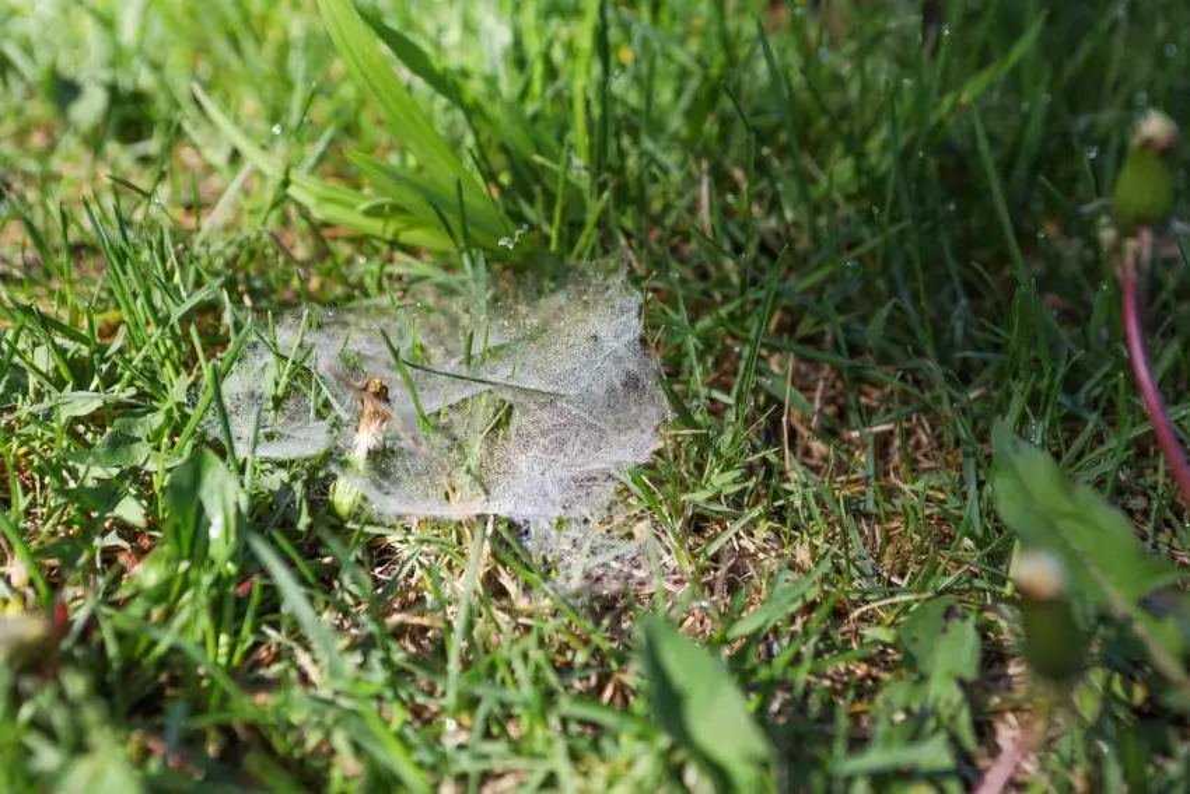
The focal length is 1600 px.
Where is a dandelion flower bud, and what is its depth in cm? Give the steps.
Position in the image: (1049, 618)
Edge pixels: (1035, 549), (1063, 685)
Size in pixels = √((1063 − 1035)² + (685 − 549)²) = 139 px
Actual size ≈ 2.6 cm
Distance from the camera = focal length × actual size ÷ size in pixels = 1600 × 2.6 ÷ 139 = 29.9 cm
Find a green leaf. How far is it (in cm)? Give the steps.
Position in the image: (324, 191)
Edge pixels: (192, 87), (452, 249)
Size in pixels = √((452 − 192)² + (249 − 87)²) = 306 px
Actual size ≈ 8.6 cm
Distance from the camera = focal length × actual size ÷ size in pixels = 1600 × 8.6 ÷ 306 = 45.0 cm
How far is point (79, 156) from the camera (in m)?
0.505
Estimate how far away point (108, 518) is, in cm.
36.7
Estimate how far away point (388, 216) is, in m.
0.447
